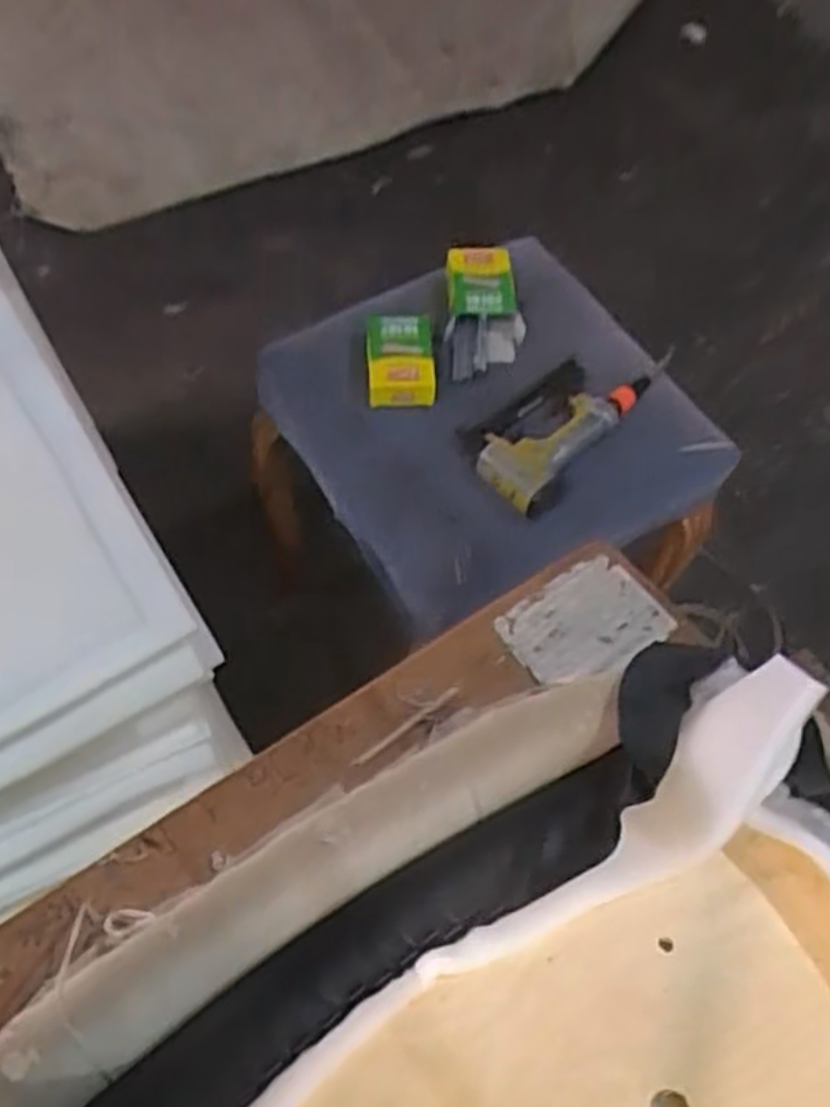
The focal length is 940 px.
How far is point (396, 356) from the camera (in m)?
1.09
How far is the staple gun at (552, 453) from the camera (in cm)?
108.9
